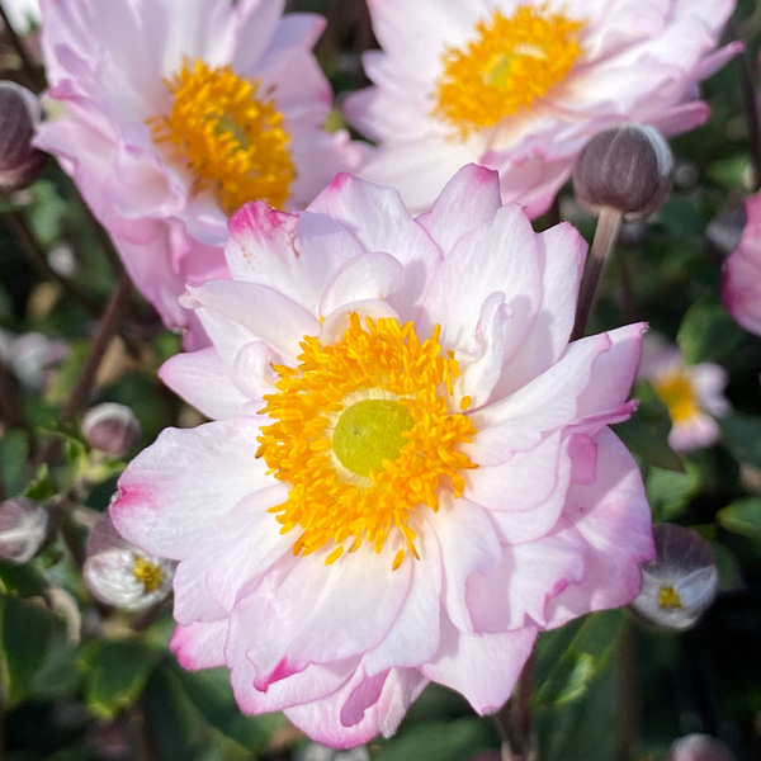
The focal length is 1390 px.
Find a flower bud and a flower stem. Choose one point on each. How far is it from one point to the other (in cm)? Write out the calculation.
Flower bud: pixel (677, 578), depth ≈ 17.3 cm
Flower stem: pixel (93, 359), depth ≈ 20.6 cm
Difference in the image plane ≈ 8.4 cm
Depth difference = 20.6 - 17.3 = 3.3 cm
Straight-line distance = √(difference in the image plane² + depth difference²) = √(8.4² + 3.3²) = 9.0 cm
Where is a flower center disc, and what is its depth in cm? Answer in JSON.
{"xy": [365, 436], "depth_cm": 16.7}
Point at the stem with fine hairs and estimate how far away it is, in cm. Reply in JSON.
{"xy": [595, 266], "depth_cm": 16.6}
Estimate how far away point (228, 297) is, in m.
0.160
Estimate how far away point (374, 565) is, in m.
0.161
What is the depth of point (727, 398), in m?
0.274
